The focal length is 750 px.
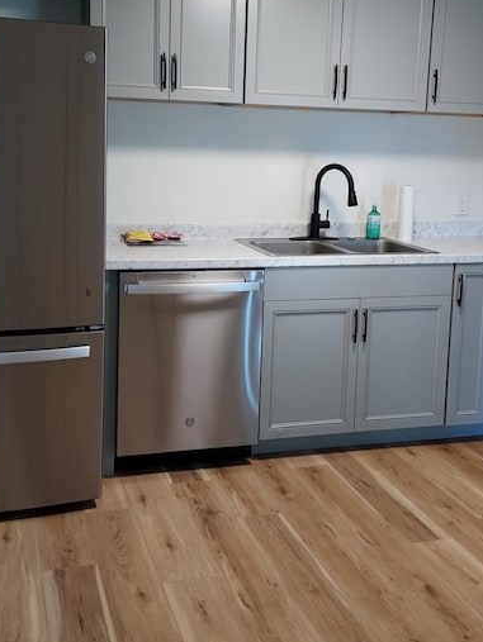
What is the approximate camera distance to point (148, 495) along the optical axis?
2956 millimetres

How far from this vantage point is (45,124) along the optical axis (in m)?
2.44

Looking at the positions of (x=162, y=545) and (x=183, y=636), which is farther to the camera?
(x=162, y=545)

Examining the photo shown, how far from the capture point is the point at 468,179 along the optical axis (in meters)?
3.88

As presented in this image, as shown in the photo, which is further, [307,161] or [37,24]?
[307,161]

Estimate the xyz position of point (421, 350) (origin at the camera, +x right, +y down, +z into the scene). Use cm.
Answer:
(80, 12, 338)

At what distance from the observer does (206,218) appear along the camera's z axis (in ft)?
11.6

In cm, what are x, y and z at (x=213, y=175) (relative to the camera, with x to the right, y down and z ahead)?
(-13, -69, 348)

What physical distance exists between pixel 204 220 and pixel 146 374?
89cm

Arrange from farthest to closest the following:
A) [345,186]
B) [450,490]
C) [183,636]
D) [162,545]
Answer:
1. [345,186]
2. [450,490]
3. [162,545]
4. [183,636]

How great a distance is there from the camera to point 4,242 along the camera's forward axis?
2.47m

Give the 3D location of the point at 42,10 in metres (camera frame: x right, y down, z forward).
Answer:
(-0.86, -1.33, 3.07)

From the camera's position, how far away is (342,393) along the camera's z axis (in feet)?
10.9

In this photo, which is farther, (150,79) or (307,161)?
(307,161)

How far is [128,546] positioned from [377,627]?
853 millimetres

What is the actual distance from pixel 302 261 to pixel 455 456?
116 centimetres

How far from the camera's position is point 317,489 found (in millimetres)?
3057

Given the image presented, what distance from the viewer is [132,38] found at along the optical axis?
294cm

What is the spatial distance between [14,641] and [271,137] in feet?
7.76

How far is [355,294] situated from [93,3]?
1615mm

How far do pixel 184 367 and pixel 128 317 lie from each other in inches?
12.6

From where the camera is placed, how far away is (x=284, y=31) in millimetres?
3131

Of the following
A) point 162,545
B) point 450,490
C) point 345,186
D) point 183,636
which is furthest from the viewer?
point 345,186
